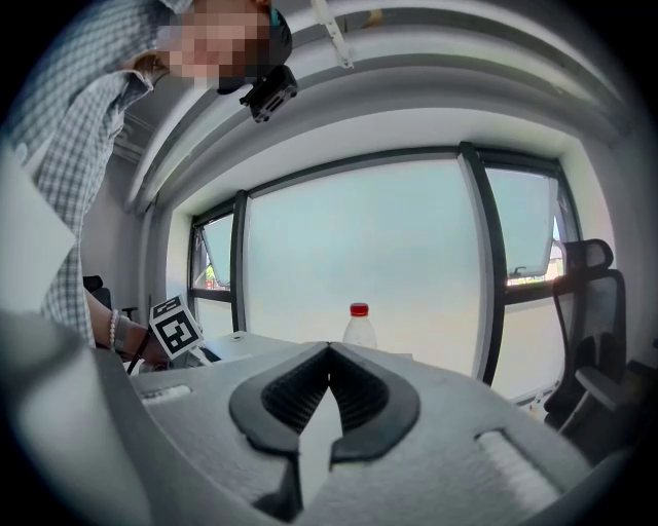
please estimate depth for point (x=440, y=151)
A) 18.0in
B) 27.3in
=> B
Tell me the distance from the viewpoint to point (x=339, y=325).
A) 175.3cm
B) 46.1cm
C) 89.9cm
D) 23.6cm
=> C
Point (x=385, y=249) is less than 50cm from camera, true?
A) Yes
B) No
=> B
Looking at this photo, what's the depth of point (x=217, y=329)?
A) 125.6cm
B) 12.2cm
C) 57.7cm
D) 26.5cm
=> A
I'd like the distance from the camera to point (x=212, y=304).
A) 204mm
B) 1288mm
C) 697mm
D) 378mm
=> B
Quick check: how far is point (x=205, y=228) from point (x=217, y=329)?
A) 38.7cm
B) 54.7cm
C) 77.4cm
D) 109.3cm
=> D
